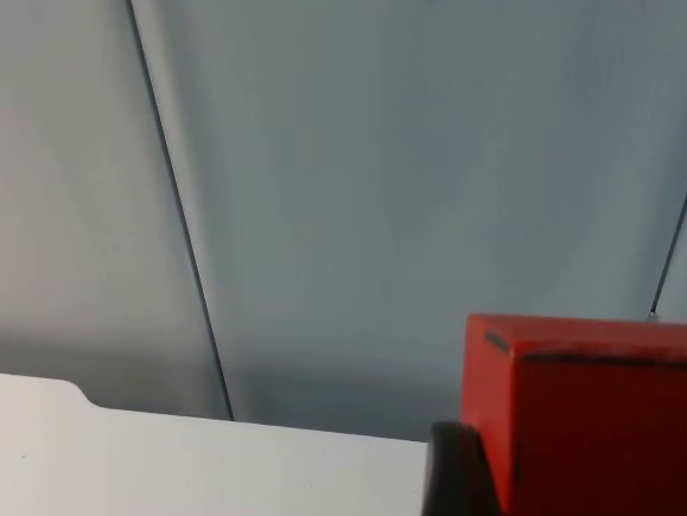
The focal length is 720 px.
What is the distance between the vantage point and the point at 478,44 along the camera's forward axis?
499 millimetres

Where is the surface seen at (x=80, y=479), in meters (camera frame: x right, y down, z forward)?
(-0.242, 0.205, 0.668)

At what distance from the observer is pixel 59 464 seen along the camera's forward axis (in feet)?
2.24

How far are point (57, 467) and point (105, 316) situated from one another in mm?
157

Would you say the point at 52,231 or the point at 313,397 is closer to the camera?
the point at 52,231

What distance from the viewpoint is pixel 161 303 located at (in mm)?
726

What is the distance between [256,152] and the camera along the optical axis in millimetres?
592

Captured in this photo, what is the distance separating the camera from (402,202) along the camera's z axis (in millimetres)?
591

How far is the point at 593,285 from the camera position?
0.60 metres

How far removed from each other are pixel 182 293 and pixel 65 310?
0.468 feet

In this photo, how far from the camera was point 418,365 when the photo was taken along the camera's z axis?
0.71 metres

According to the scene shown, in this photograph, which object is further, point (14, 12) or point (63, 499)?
point (63, 499)

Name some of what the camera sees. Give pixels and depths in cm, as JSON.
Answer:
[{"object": "grey partition wall", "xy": [330, 190], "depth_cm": 59.9}]

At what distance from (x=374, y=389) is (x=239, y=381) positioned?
0.15 metres

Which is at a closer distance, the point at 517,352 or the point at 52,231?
the point at 517,352

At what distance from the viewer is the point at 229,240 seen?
0.66m

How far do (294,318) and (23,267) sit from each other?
0.28m

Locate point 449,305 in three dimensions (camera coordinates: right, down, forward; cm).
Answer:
(9.5, 4.3, 65.0)
